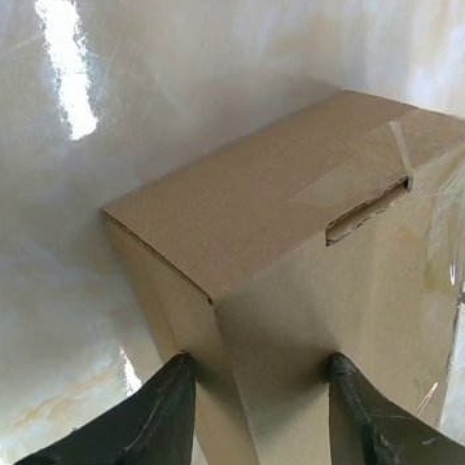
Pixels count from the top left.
**Question:** To centre the box at column 307, row 242 in the frame, would a right or left pan of the camera help?
**Answer:** right

**Question:** Which image half, right or left, should the arm drop a lid in so it shares a side with the part of the box at column 307, row 242?
**Answer:** right

